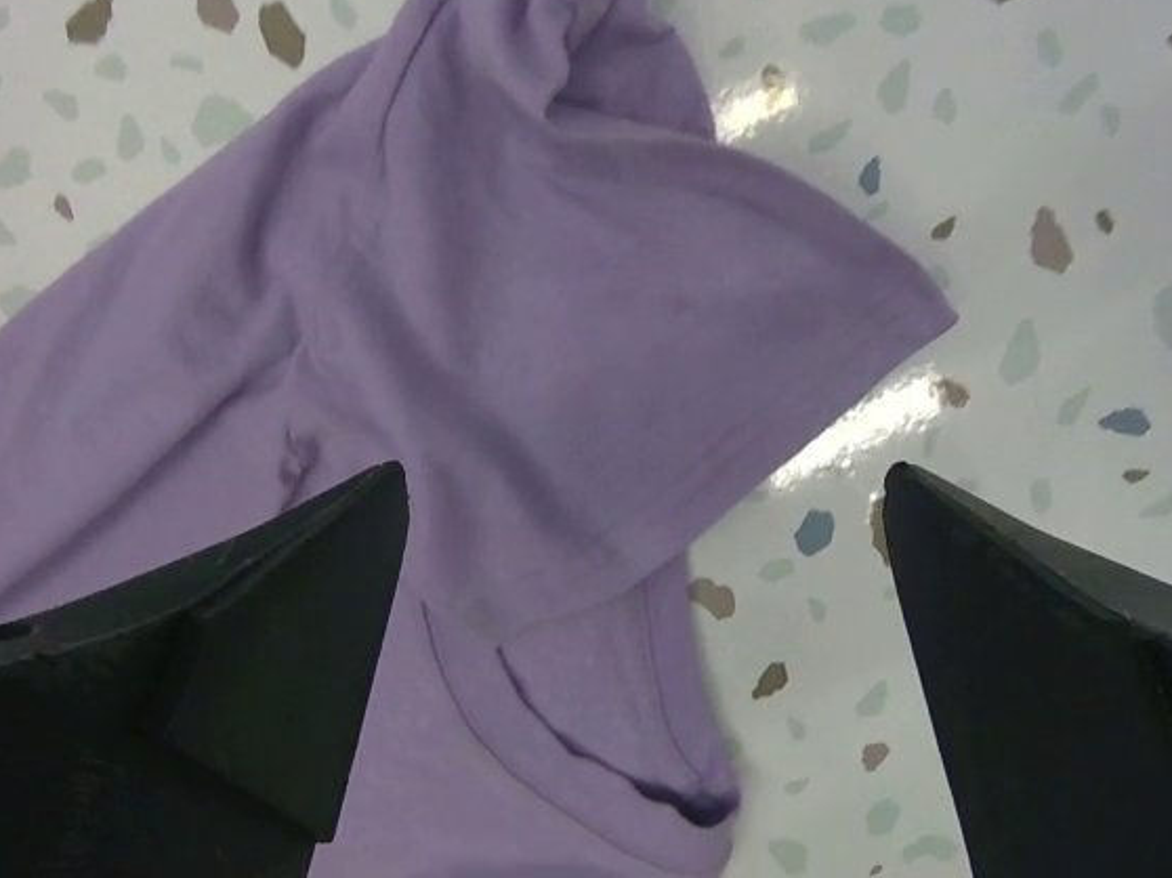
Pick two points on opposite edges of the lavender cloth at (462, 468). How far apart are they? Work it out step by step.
Real size ≈ 26.6 cm
Endpoints: (204, 168), (732, 782)
Size in the image = √((732 - 204)² + (782 - 168)²) = 810 px
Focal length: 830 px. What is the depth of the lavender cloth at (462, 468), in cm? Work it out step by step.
Distance = focal length × real size / size in the image = 830 × 26.6 / 810 = 27.3 cm
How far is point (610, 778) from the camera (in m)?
0.282
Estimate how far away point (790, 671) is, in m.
0.276
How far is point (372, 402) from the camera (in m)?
0.267
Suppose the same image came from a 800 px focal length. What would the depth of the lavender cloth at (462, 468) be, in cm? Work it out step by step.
Distance = focal length × real size / size in the image = 800 × 26.6 / 810 = 26.3 cm
